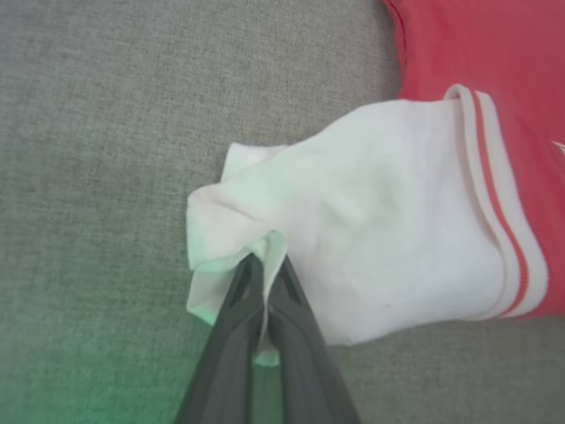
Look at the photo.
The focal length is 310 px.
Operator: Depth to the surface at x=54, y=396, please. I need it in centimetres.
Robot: 7.5 centimetres
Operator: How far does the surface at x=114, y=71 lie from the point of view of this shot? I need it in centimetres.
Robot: 10.0 centimetres
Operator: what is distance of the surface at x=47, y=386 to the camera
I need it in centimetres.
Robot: 7.5 centimetres
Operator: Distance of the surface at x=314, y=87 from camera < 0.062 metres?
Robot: nope
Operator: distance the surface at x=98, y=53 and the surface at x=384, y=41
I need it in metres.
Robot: 0.118 metres
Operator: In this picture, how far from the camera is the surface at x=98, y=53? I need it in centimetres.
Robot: 10.0 centimetres
